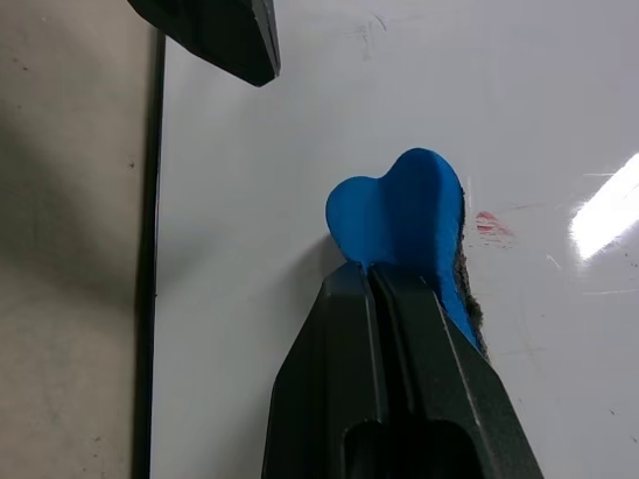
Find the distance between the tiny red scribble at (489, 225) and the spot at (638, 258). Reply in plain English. The real-world distance between the tiny red scribble at (489, 225) and the spot at (638, 258) is approximately 0.037 m.
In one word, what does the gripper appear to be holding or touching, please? Eraser
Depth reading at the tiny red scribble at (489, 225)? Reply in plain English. Along the camera's viewing axis, the tiny red scribble at (489, 225) is 0.129 m out.
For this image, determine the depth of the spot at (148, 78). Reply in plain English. In this image, the depth of the spot at (148, 78) is roughly 0.208 m.
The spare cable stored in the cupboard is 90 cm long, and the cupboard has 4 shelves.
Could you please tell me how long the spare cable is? The spare cable is 90 cm long.
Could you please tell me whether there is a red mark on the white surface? Yes, there is a small red mark on the white surface.
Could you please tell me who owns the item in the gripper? I'm sorry, but the photo can't show who owns it.
